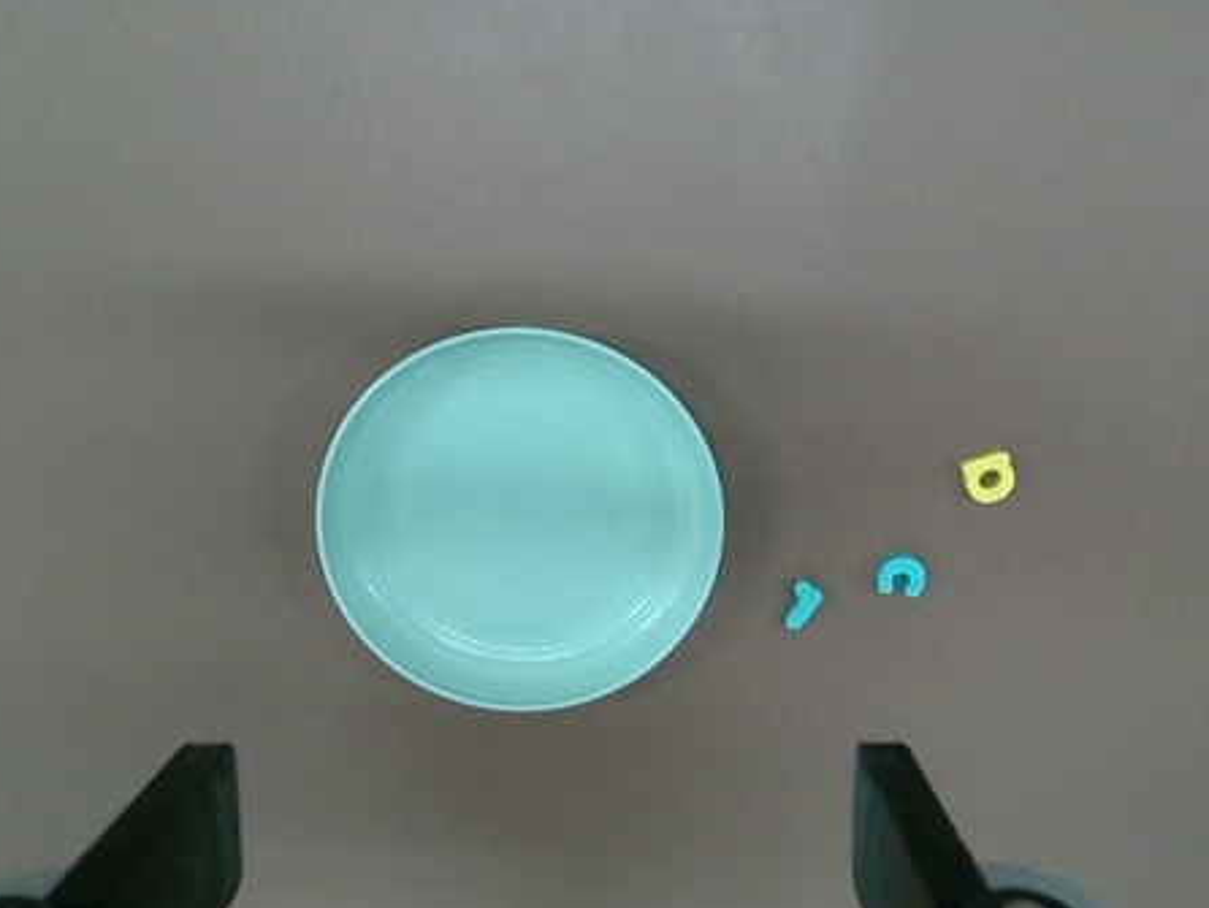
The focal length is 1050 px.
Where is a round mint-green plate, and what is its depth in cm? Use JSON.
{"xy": [519, 491], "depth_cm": 53.1}
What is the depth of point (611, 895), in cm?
58.7
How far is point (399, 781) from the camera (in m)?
0.569
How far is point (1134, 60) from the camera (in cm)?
49.3
